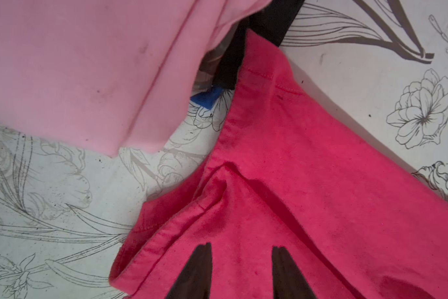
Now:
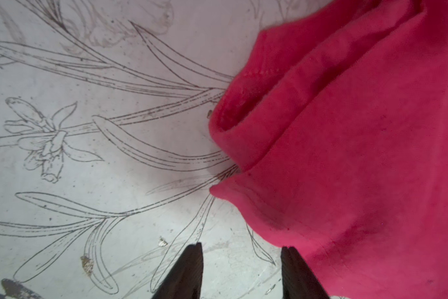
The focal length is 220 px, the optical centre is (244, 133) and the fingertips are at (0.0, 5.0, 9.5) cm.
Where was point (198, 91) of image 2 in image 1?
[111, 237]
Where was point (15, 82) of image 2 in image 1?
out of view
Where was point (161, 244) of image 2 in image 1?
out of view
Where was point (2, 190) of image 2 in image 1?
out of view
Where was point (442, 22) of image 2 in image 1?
[229, 209]
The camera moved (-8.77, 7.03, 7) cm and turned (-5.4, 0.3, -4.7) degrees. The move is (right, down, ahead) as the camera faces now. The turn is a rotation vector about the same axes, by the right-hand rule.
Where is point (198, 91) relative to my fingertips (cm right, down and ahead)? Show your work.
Same point in image 1: (111, 237)
Lens distortion: small, but non-square pixels can throw off triangulation
Depth by eye: about 10.7 cm
Right of the camera = (x - centre x) * depth / focal length = (198 - 244) * 10.7 / 220 = -2.2 cm
Down from the camera = (y - centre y) * depth / focal length = (91 - 133) * 10.7 / 220 = -2.0 cm
From the fingertips = (right, down, depth) - fingertips = (-2.2, -2.0, 10.7) - (0.0, 5.0, 9.5) = (-2.2, -7.0, 1.2) cm
Is that point where the fingertips would close? no
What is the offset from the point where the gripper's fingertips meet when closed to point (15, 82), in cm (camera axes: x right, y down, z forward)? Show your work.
Same point in image 1: out of view, so can't triangulate
Depth by eye: about 9.9 cm
Right of the camera = (x - centre x) * depth / focal length = (15 - 244) * 9.9 / 220 = -10.3 cm
Down from the camera = (y - centre y) * depth / focal length = (82 - 133) * 9.9 / 220 = -2.3 cm
From the fingertips = (right, down, depth) - fingertips = (-10.3, -2.3, 9.9) - (0.0, 5.0, 9.5) = (-10.3, -7.3, 0.4) cm
Is that point where the fingertips would close? no
